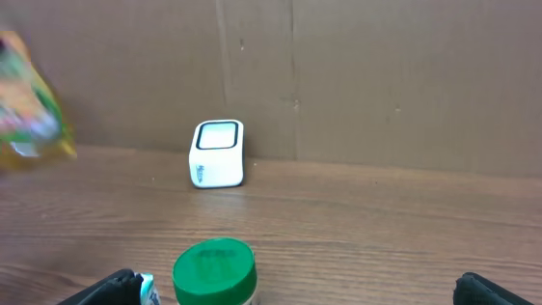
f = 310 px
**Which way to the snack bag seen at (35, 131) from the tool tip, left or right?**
Left.

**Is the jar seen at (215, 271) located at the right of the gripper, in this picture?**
No.

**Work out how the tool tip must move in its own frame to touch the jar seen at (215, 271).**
Left 7.2 centimeters / down 10.2 centimeters / forward 11.9 centimeters.

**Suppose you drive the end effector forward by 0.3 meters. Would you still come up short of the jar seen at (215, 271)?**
No.

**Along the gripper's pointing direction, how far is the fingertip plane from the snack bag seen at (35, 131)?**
18.4 centimeters.

